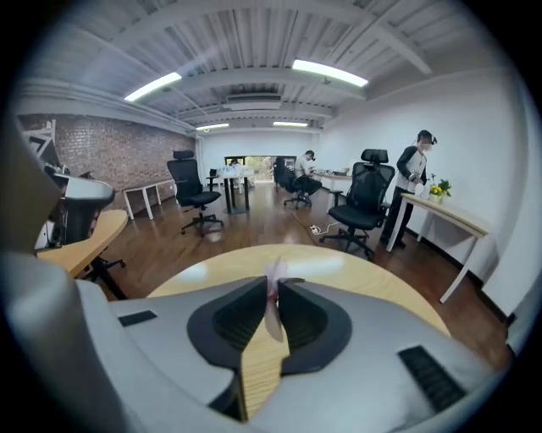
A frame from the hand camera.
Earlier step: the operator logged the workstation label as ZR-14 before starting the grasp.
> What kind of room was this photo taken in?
An office-like workspace
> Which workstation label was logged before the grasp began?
The workstation label logged was ZR-14.
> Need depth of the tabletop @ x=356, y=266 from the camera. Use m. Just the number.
0.27
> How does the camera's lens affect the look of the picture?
The wide fisheye lens bends straight lines and leaves dark, rounded corners.
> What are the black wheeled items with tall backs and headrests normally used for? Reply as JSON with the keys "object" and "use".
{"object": "office chair", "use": "sitting at a desk"}
